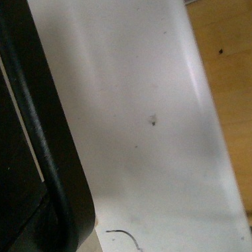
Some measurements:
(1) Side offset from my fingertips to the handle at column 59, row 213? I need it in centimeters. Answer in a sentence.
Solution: Measured sideways from the fingers, the position of the handle at column 59, row 213 is 3.6 cm to the left.
